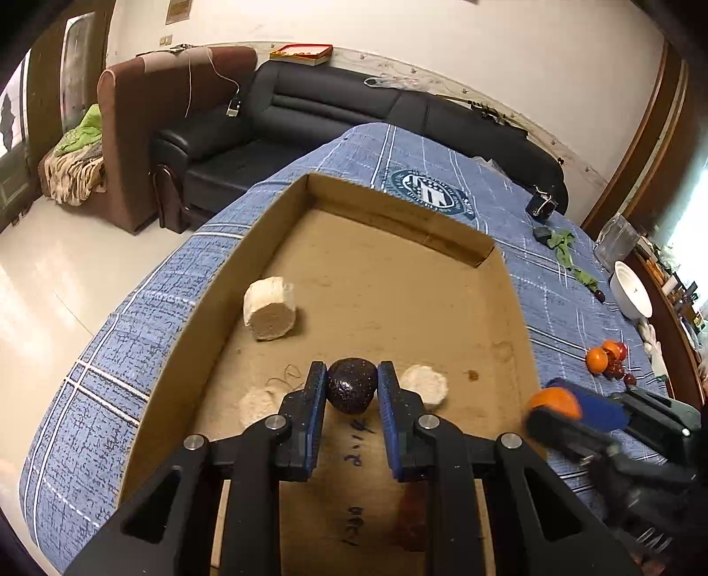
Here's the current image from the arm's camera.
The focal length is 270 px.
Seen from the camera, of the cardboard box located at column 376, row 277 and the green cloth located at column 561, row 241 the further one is the green cloth.
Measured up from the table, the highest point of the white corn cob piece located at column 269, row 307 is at 2.7 cm.
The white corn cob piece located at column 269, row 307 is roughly 2.9 cm across.
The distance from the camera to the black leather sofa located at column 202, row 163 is 94.6 cm.
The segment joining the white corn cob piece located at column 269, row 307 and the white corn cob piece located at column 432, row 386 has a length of 10.0 cm.
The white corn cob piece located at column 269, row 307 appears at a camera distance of 14.1 cm.
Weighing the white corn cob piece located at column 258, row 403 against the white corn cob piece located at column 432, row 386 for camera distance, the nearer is the white corn cob piece located at column 258, row 403.
